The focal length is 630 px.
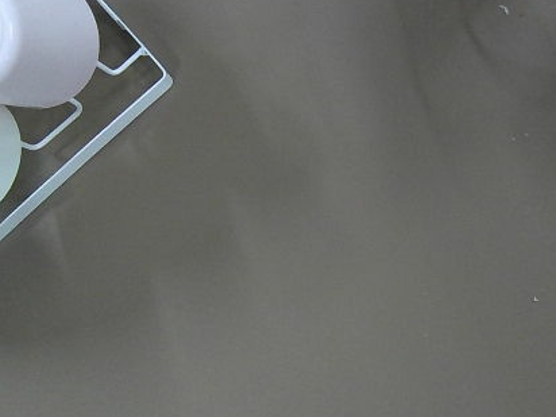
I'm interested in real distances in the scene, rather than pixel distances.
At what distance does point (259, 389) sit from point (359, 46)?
0.231 m

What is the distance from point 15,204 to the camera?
43.4 cm

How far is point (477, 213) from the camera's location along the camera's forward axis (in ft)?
1.268

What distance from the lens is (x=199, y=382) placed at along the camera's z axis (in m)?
0.395

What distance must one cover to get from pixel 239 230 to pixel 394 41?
0.161 m

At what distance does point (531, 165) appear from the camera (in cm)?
38.7

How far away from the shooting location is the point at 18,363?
415mm

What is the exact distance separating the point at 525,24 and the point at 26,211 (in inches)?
13.82

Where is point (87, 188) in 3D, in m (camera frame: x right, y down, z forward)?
(-0.127, -0.013, 0.429)

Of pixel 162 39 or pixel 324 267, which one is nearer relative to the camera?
pixel 324 267

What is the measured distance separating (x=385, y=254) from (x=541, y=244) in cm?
9.6

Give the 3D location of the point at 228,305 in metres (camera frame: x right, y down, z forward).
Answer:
(-0.031, 0.062, 0.400)

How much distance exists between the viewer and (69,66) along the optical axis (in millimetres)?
321

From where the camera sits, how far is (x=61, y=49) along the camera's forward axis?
0.311 m

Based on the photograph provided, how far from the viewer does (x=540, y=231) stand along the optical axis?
1.242ft

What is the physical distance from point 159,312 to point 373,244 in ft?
0.468

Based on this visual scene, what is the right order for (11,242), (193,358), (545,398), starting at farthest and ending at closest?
(11,242) > (193,358) > (545,398)

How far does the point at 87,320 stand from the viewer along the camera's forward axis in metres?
0.413

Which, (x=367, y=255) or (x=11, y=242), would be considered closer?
(x=367, y=255)

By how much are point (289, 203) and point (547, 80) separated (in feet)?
0.603

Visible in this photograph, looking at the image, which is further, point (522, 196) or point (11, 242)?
point (11, 242)

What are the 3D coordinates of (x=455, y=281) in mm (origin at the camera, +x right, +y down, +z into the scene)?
(110, 45, 381)

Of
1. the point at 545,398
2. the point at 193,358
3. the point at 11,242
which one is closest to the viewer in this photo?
the point at 545,398
